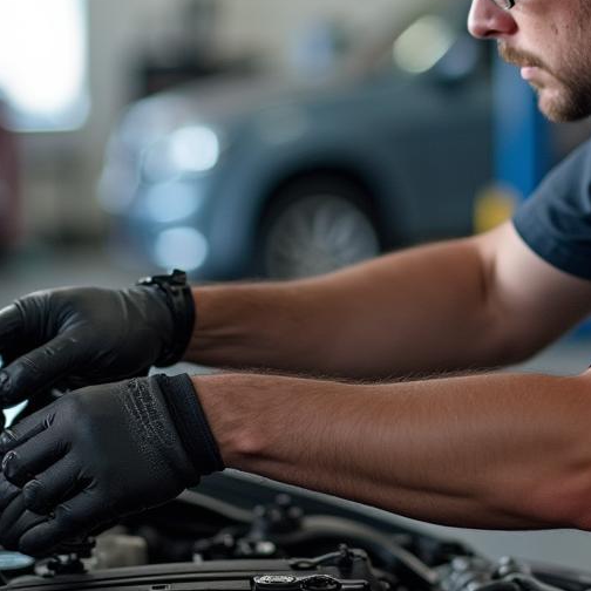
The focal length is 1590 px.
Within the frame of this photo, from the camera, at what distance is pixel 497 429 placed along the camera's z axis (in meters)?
1.34

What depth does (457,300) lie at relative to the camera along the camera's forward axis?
2.14 m

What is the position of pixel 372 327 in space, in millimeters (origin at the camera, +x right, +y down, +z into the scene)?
(100, 42, 2077)

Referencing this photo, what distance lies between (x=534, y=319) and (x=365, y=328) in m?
0.24

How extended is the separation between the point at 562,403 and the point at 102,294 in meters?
0.67

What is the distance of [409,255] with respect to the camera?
7.07 feet

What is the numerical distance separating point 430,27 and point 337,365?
541 centimetres

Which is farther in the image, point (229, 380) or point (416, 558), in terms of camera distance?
point (416, 558)

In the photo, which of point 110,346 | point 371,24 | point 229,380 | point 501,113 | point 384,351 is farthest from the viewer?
point 371,24

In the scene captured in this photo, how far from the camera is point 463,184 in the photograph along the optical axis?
7.27m

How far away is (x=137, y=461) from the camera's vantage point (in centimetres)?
136

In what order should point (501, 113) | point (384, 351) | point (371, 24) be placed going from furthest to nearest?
1. point (371, 24)
2. point (501, 113)
3. point (384, 351)

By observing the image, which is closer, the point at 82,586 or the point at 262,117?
the point at 82,586

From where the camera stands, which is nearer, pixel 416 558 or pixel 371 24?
pixel 416 558

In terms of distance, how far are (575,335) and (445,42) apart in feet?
5.00

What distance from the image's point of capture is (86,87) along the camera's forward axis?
10.9 meters

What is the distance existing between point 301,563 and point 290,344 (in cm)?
48

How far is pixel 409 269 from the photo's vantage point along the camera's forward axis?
7.01 ft

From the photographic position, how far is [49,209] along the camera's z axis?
10.8m

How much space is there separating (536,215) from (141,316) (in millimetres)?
578

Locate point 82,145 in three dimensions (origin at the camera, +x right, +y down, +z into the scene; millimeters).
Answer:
(-1451, -1023, 10952)

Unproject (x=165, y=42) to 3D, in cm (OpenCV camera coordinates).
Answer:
(-87, -169, 1069)

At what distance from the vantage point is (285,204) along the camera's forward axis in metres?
7.21
